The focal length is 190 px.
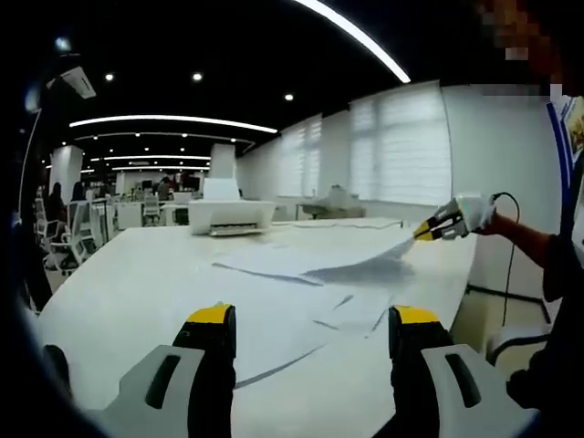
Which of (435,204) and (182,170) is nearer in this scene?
(435,204)

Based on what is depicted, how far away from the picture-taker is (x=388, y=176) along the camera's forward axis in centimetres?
253.3

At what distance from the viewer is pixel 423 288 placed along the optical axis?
13.73 inches

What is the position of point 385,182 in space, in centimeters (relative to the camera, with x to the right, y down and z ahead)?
(109.4, -53.4, 257.8)

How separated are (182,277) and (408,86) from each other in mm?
3232

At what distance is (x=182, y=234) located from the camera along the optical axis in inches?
29.29

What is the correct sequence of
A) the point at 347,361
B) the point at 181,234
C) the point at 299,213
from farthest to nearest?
1. the point at 299,213
2. the point at 181,234
3. the point at 347,361

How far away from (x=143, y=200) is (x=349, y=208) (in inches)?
195.30

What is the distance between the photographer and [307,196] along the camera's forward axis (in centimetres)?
387.3

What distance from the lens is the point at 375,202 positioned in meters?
2.719

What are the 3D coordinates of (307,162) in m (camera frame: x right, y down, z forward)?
(-0.037, -1.159, 3.851)

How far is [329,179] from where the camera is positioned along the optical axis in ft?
11.138

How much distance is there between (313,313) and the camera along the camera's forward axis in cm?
27.6

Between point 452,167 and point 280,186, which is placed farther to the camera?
point 280,186

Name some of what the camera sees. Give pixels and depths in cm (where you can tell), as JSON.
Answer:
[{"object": "boxy white printer", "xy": [230, 215], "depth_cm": 84.7}, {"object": "smooth white table", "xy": [119, 292]}]

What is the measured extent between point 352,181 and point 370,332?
296.7 cm

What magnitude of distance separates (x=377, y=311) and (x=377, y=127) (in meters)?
2.949

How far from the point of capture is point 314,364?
6.63 inches
